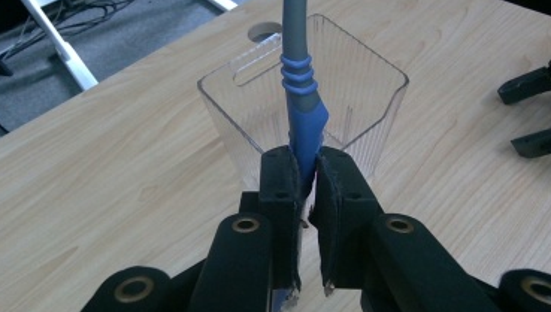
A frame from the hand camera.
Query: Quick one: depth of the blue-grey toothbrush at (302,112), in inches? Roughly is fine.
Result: 4 in
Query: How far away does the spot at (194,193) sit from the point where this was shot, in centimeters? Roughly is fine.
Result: 30 cm
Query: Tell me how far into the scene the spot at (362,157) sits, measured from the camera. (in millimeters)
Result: 241 mm
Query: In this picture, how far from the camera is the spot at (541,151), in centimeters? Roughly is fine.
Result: 27 cm
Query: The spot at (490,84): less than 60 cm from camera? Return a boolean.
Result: true
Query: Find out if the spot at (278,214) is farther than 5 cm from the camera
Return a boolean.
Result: true
